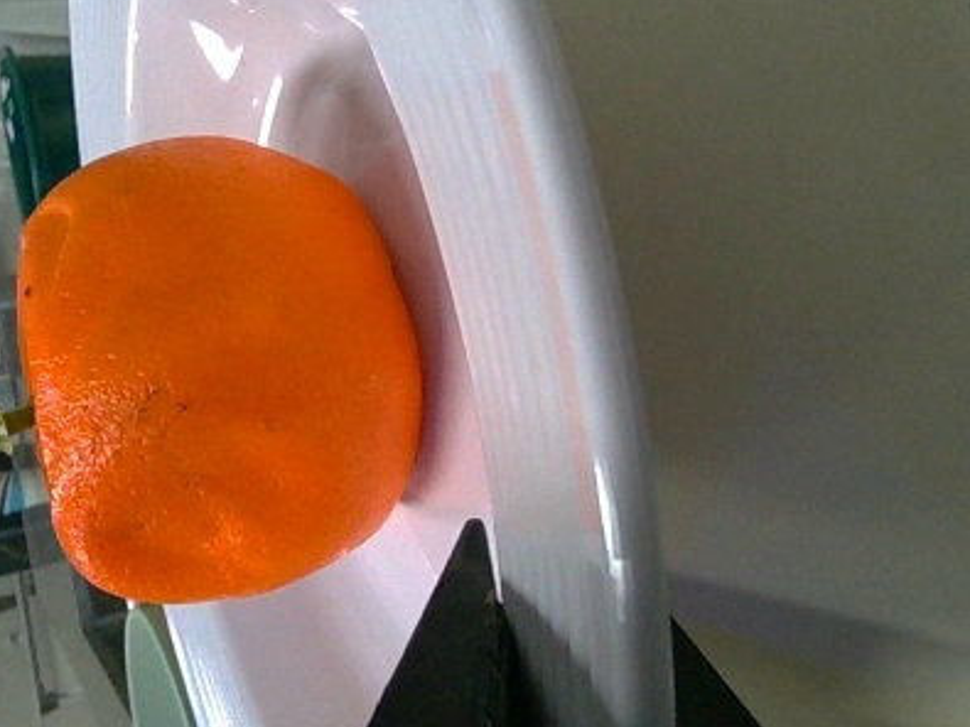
Edge to edge, the orange spans 5.7 centimeters.
The orange sits 13.5 centimeters from the camera.
